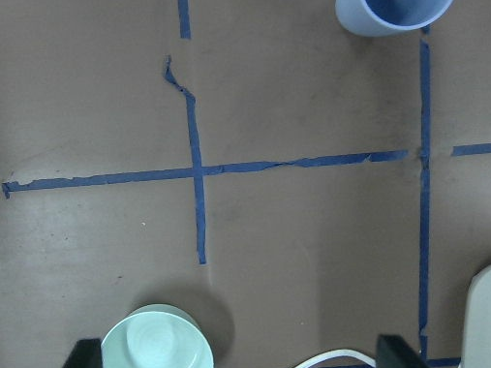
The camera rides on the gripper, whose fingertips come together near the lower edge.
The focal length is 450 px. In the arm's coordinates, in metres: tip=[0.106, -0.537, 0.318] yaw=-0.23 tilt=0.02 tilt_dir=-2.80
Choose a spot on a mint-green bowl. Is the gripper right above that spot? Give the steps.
Mint-green bowl: at (158, 357)
Spot straight below the gripper: (221, 208)
Gap right in the image ≈ -0.073 m
Gap up in the image ≈ -0.169 m
Image right, in the arm's axes = (cos(yaw), sin(yaw)) = (cos(-0.23), sin(-0.23)) = (0.974, -0.228)
Image up, in the arm's axes = (-sin(yaw), cos(yaw)) = (0.228, 0.974)
Move = gap right * image right + gap up * image up = -0.073 * (0.974, -0.228) + (-0.169) * (0.228, 0.974) = (-0.110, -0.148) m
Target = tip + move = (0.106, -0.537) + (-0.110, -0.148) = (-0.004, -0.685) m
Distance to move = sqrt((-0.110)^2 + (-0.148)^2) = 0.184 m
Lined up (within 0.02 m)? 0.184 >= 0.02, so no
